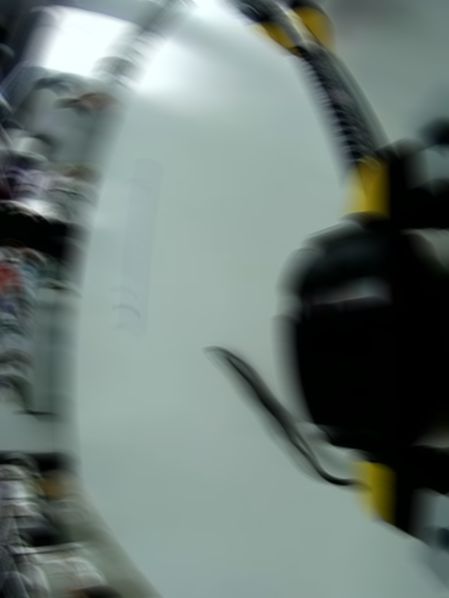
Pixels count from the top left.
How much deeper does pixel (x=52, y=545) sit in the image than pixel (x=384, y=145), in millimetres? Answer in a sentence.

The depth of pixel (x=52, y=545) exceeds that of pixel (x=384, y=145) by 2995 mm.

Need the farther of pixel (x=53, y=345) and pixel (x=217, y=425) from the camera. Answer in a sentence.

Of pixel (x=53, y=345) and pixel (x=217, y=425), the more distant from the viewpoint is pixel (x=53, y=345).

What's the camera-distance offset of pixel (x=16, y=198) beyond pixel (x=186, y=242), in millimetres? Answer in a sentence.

From the camera, pixel (x=16, y=198) is more distant than pixel (x=186, y=242) by 2937 mm.

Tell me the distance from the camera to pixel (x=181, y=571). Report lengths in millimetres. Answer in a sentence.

The camera depth at pixel (x=181, y=571) is 227 mm.

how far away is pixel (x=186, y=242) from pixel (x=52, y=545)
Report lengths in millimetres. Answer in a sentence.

Going straight from pixel (x=52, y=545) to pixel (x=186, y=242) covers 6308 mm.

